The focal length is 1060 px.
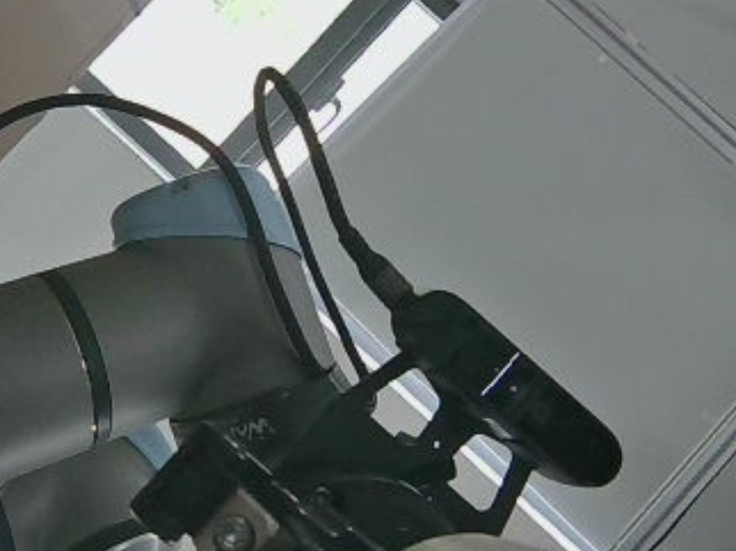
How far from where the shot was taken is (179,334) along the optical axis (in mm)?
442

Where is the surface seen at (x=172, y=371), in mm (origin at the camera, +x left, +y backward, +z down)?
(82, -441, 40)

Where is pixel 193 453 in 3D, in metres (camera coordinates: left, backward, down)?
(0.042, -0.256, 0.043)

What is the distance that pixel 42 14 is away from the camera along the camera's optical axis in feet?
3.467

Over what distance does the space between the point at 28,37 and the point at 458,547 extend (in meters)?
0.986

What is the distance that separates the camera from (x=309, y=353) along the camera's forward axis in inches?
18.25

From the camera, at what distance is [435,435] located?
0.375m

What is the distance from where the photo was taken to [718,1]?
2.851 metres

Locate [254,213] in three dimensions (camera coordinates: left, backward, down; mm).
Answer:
(51, -472, -28)

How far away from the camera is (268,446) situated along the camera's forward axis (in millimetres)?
433

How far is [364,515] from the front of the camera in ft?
1.087

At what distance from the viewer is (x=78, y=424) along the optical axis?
423 mm

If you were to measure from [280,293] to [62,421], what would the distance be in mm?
105

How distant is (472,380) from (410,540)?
61 millimetres

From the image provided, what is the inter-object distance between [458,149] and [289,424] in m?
2.258

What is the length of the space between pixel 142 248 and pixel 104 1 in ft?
2.645

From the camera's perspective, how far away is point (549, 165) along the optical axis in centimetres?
268.0
